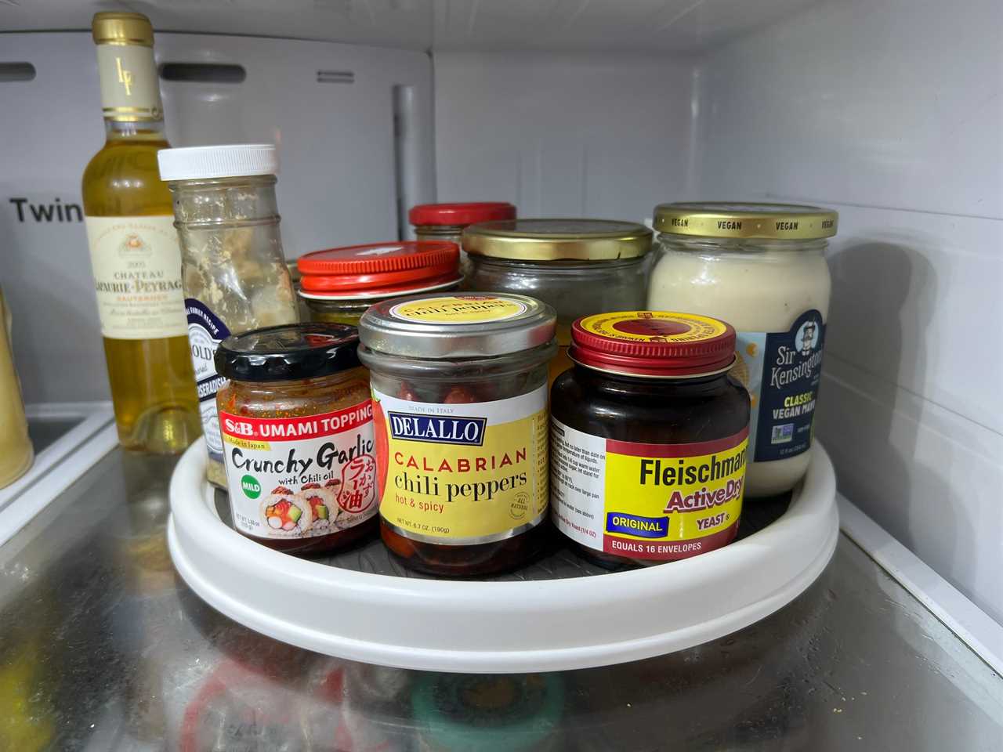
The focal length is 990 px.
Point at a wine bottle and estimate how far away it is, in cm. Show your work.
Pixel: (136, 247)
Endpoints: (115, 12), (154, 451)
Size in the image = √((154 − 115)² + (451 − 12)²) = 441 px
True size ≈ 22.2 cm
Depth = focal length × true size / size in the image = 990 × 22.2 / 441 = 49.8 cm
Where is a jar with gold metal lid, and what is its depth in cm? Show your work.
Pixel: (760, 309)
Endpoints: (724, 203), (801, 477)
Size in the image = √((801 − 724)² + (477 − 203)²) = 285 px
True size ≈ 11.6 cm
Depth = focal length × true size / size in the image = 990 × 11.6 / 285 = 40.3 cm
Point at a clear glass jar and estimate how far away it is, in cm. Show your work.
Pixel: (228, 258)
Endpoints: (225, 484), (228, 147)
Size in the image = √((228 − 225)² + (484 − 147)²) = 337 px
True size ≈ 14.7 cm
Depth = focal length × true size / size in the image = 990 × 14.7 / 337 = 43.2 cm
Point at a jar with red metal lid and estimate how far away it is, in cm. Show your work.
Pixel: (649, 437)
Endpoints: (641, 564), (655, 311)
Size in the image = √((655 − 641)² + (564 − 311)²) = 253 px
True size ≈ 9.1 cm
Depth = focal length × true size / size in the image = 990 × 9.1 / 253 = 35.6 cm
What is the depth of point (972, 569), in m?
0.405
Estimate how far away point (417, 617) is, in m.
0.339
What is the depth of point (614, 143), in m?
0.652
